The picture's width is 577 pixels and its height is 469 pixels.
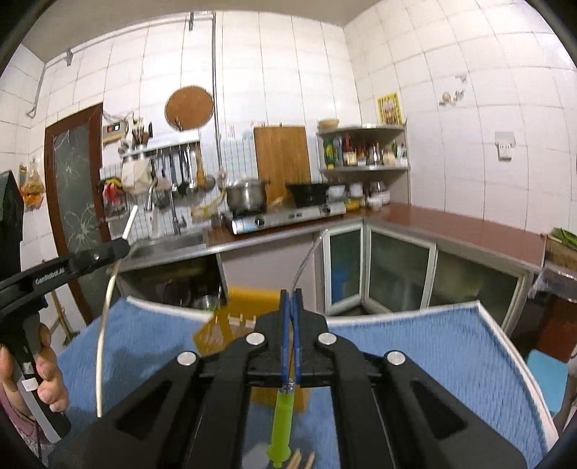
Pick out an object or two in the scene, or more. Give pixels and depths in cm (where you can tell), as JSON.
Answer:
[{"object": "blue mat", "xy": [415, 346], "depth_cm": 33.6}, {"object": "cutting board", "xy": [281, 155], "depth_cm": 162.5}, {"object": "yellow utensil organizer", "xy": [234, 318], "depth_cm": 31.5}, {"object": "steel pot", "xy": [247, 195], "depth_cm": 123.0}, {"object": "kitchen counter", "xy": [451, 224], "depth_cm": 100.8}, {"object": "green handle", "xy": [282, 422]}]

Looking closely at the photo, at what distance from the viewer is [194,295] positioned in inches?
51.92

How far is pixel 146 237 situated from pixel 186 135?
780 mm

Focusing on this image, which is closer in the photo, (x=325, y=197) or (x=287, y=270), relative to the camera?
(x=287, y=270)

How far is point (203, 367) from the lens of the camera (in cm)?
6.7

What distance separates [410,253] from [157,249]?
4.562ft

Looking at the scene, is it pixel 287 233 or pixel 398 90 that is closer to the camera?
pixel 287 233

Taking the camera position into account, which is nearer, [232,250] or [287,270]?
[232,250]

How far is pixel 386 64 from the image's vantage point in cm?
133.3

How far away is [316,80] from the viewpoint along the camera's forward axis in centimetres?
160.4

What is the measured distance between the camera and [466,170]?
105.6 centimetres

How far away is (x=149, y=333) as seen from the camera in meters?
0.424

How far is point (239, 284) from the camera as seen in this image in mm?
1181

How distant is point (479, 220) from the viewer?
99.2 centimetres

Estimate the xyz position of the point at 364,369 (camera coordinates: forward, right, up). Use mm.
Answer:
(61, 25, -44)

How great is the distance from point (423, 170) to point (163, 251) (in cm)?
181.4

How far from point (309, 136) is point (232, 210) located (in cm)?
94.0

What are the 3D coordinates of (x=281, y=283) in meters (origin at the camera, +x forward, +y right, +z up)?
(1.305, -0.044, -0.274)
